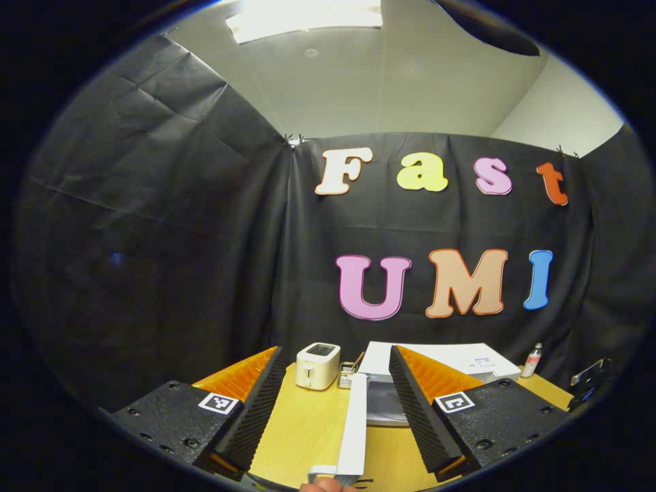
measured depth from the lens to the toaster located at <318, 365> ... 0.612 m
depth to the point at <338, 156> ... 1.045 m
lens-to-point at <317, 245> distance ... 0.967 m
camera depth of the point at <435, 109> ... 1.322 m
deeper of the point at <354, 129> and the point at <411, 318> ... the point at <354, 129>
